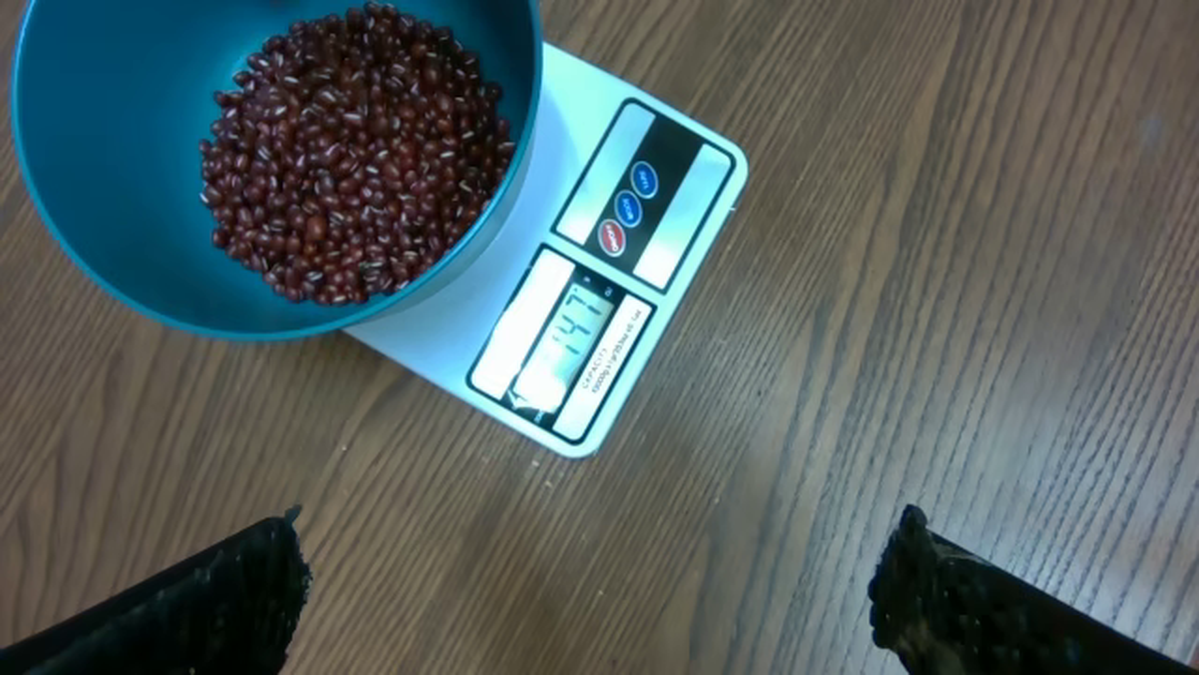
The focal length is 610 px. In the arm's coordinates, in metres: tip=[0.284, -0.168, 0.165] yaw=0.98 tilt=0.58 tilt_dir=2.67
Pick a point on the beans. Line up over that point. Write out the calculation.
Beans: at (347, 150)
Spot straight below the gripper: (630, 464)
Error right in the picture ≈ -0.102 m
Error up in the picture ≈ 0.117 m
Picture right, in the arm's axes = (cos(yaw), sin(yaw)) = (cos(0.98), sin(0.98)) = (0.557, 0.830)
Picture up, in the arm's axes = (-sin(yaw), cos(yaw)) = (-0.830, 0.557)
Move = error right × picture right + error up × picture up = -0.102 × (0.557, 0.830) + 0.117 × (-0.830, 0.557) = (-0.154, -0.019) m
New position = tip + move = (0.284, -0.168) + (-0.154, -0.019) = (0.130, -0.187) m
Distance to move = √((-0.154)² + (-0.019)²) = 0.155 m
Already lined up (within 0.02 m)? 0.155 ≥ 0.02, so no
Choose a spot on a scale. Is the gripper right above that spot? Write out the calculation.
Scale: at (564, 98)
Spot straight below the gripper: (630, 464)
Error right in the picture ≈ -0.027 m
Error up in the picture ≈ 0.155 m
Picture right, in the arm's axes = (cos(yaw), sin(yaw)) = (cos(0.98), sin(0.98)) = (0.557, 0.830)
Picture up, in the arm's axes = (-sin(yaw), cos(yaw)) = (-0.830, 0.557)
Move = error right × picture right + error up × picture up = -0.027 × (0.557, 0.830) + 0.155 × (-0.830, 0.557) = (-0.144, 0.064) m
New position = tip + move = (0.284, -0.168) + (-0.144, 0.064) = (0.140, -0.104) m
Distance to move = √((-0.144)² + 0.064²) = 0.158 m
Lined up (within 0.02 m)? 0.158 ≥ 0.02, so no
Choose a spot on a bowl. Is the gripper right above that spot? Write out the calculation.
Bowl: at (103, 244)
Spot straight below the gripper: (630, 464)
Error right in the picture ≈ -0.161 m
Error up in the picture ≈ 0.073 m
Picture right, in the arm's axes = (cos(yaw), sin(yaw)) = (cos(0.98), sin(0.98)) = (0.557, 0.830)
Picture up, in the arm's axes = (-sin(yaw), cos(yaw)) = (-0.830, 0.557)
Move = error right × picture right + error up × picture up = -0.161 × (0.557, 0.830) + 0.073 × (-0.830, 0.557) = (-0.150, -0.093) m
New position = tip + move = (0.284, -0.168) + (-0.150, -0.093) = (0.134, -0.261) m
Distance to move = √((-0.150)² + (-0.093)²) = 0.176 m
Lined up (within 0.02 m)? 0.176 ≥ 0.02, so no
